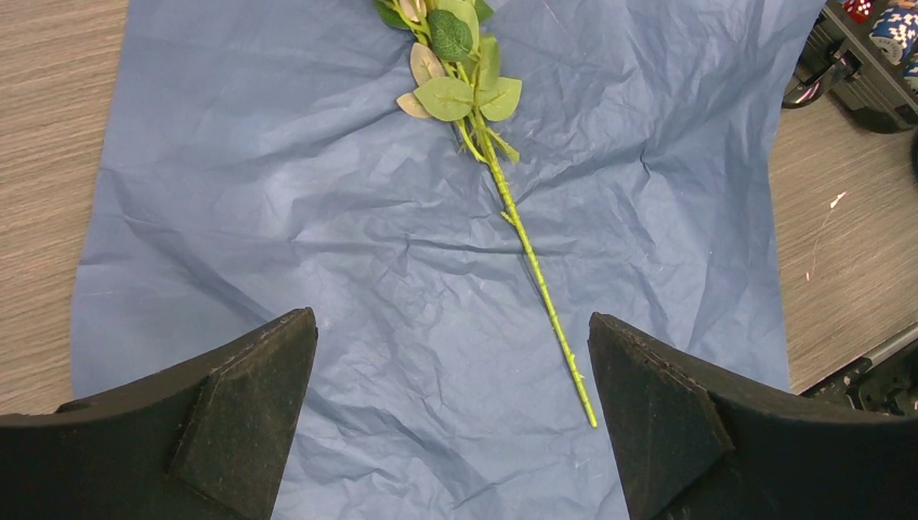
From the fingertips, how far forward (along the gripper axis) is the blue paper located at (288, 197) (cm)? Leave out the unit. 16
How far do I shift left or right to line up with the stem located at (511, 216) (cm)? right 4
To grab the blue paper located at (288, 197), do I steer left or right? left
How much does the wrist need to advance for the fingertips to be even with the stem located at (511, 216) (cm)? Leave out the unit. 18
